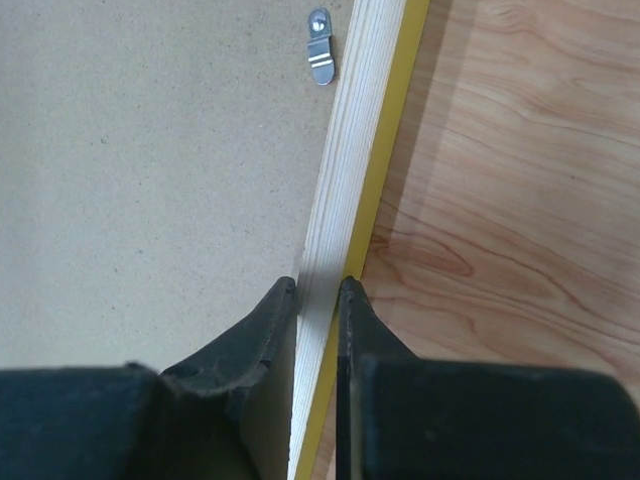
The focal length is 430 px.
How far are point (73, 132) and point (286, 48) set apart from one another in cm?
11.1

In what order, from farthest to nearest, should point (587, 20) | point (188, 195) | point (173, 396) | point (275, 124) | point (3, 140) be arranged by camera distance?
point (3, 140) → point (188, 195) → point (275, 124) → point (587, 20) → point (173, 396)

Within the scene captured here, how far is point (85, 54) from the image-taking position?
0.178 meters

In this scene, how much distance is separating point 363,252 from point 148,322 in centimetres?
11.0

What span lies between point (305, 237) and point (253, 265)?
0.026m

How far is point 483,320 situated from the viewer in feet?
0.467

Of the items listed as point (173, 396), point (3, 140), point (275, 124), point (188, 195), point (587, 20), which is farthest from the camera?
point (3, 140)

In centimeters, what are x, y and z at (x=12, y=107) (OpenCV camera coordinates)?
(-14.6, -6.3, 20.7)

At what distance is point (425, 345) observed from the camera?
0.153 meters

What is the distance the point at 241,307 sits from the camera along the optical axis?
0.177 meters

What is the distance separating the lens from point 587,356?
5.12 inches

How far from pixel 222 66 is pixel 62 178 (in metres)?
0.106

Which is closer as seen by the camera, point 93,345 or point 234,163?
point 234,163

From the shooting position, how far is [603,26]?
11.2 centimetres

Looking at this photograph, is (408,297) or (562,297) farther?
(408,297)

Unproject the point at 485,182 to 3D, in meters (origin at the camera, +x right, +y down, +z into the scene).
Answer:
(0.052, -0.018, 0.133)

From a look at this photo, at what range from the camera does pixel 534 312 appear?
0.441 feet

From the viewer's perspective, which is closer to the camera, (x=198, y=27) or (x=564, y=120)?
(x=564, y=120)

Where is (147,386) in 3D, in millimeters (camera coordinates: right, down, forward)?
(-16, 13, 40)

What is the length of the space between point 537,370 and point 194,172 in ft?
0.507

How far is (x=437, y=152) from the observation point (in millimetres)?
138

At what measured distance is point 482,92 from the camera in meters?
0.128

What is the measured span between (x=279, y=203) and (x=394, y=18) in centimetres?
7.1
